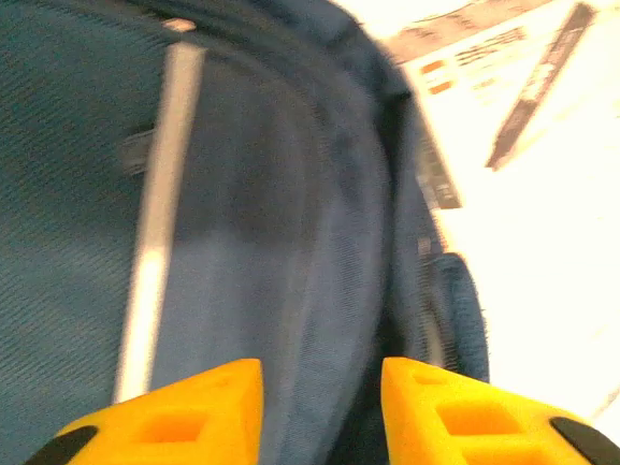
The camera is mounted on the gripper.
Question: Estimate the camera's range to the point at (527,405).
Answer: 6.8 cm

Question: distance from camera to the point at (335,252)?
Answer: 18.6 cm

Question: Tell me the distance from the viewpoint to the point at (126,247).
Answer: 17.4 cm

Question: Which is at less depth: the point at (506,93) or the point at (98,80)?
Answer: the point at (98,80)

